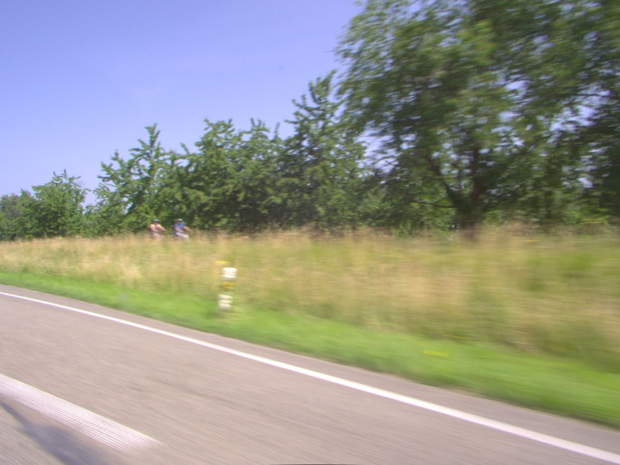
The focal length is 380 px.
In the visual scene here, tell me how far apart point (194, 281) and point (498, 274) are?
7.53m

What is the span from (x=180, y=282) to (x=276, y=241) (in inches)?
117

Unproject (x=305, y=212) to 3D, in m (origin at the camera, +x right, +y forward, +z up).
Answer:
(-0.22, 21.31, 1.10)

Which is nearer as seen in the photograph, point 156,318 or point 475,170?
point 156,318

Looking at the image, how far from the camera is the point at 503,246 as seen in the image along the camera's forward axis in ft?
24.1

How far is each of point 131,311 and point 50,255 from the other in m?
13.9

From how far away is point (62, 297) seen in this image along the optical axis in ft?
34.3

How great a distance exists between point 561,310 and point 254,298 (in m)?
5.94

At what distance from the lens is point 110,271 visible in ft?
44.6

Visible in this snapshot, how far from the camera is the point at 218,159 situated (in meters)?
24.2

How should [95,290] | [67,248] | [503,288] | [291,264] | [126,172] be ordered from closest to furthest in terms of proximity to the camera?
[503,288], [291,264], [95,290], [67,248], [126,172]

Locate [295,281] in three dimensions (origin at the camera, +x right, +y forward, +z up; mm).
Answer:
(-304, 8259, -1032)

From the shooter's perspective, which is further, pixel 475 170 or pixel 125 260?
pixel 125 260

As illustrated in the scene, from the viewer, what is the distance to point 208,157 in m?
23.9

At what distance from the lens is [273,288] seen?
29.6 feet

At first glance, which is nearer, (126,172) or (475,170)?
(475,170)

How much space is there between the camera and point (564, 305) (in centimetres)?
588

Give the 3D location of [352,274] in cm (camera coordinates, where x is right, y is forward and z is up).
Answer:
(99, 886, -95)

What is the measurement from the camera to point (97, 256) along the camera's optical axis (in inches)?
660

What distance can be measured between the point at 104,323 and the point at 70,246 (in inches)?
613

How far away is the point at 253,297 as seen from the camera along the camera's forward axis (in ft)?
24.8

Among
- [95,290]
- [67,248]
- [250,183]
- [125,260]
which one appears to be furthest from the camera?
[250,183]

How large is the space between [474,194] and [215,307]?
10578mm
